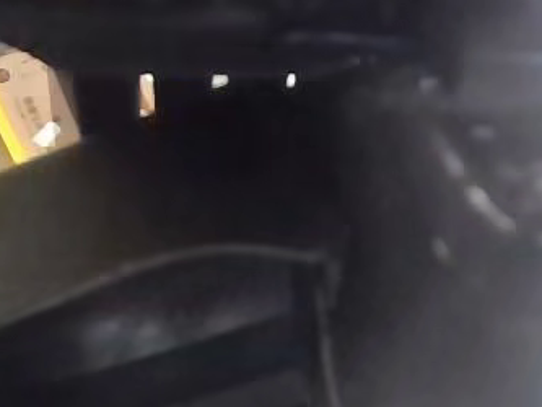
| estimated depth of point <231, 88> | 79 mm |
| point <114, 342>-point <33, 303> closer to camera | point <33, 303> |
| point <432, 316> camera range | 59 mm |
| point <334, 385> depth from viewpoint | 85 mm |
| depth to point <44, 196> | 78 mm |
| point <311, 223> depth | 69 mm |
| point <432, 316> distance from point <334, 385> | 33 mm |
